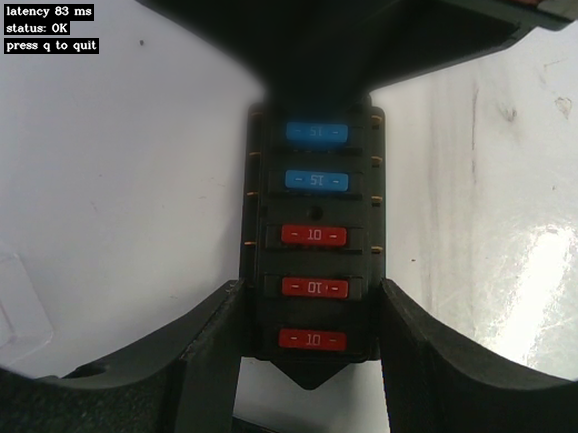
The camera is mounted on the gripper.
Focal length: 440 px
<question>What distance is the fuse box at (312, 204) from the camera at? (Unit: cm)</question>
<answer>13.9 centimetres.</answer>
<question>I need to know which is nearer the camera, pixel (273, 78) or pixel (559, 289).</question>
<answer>Pixel (273, 78).</answer>
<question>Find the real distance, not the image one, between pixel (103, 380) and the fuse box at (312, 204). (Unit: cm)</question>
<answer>8.8 centimetres.</answer>
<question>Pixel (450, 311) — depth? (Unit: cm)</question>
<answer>15.9 centimetres.</answer>
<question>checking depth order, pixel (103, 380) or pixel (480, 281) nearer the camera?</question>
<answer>Pixel (103, 380).</answer>
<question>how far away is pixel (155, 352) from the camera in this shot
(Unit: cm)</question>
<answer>8.3 centimetres.</answer>
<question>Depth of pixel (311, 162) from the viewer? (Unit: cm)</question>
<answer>14.2 centimetres.</answer>
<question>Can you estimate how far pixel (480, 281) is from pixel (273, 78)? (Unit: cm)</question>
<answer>10.9 centimetres.</answer>
